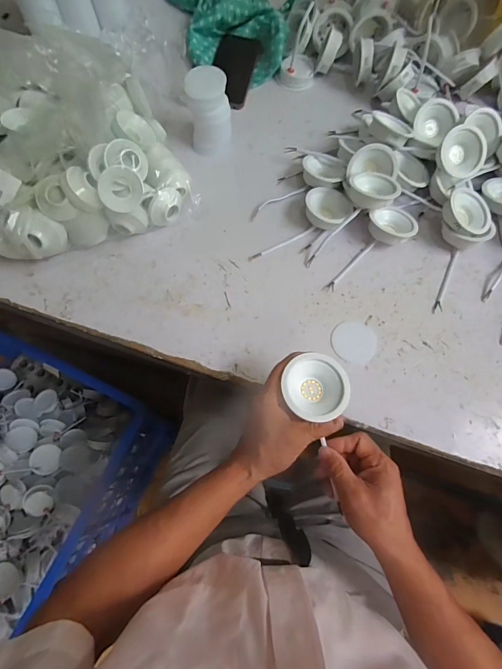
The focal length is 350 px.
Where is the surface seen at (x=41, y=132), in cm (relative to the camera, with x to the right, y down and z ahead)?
(-29.8, -28.8, 49.7)

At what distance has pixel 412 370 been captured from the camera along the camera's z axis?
464 mm

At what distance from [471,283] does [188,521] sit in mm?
489

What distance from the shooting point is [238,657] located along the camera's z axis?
0.794 ft

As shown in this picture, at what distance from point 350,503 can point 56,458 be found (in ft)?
2.761

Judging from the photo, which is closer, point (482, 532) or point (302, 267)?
point (302, 267)

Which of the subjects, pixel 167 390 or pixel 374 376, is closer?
pixel 374 376

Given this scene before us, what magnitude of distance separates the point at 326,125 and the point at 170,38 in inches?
13.95

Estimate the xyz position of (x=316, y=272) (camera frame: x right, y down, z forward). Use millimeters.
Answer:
(95, -90, 507)

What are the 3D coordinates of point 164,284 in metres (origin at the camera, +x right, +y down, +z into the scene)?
(-0.123, -0.072, 0.504)

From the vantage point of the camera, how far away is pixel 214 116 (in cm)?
53.7

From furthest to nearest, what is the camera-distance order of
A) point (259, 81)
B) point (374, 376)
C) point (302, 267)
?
point (259, 81), point (302, 267), point (374, 376)

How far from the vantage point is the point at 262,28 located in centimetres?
66.2

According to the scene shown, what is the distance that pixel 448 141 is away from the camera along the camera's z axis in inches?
19.61

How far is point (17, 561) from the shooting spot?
80.8 cm

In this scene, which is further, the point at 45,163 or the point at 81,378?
the point at 81,378

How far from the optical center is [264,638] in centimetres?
25.6

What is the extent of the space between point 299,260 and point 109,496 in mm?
746

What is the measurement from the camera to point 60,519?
0.863 metres

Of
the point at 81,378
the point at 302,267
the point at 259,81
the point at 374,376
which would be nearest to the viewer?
the point at 374,376

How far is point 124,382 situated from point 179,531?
776 millimetres

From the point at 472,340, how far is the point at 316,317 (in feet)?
0.700

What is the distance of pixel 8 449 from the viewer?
911mm
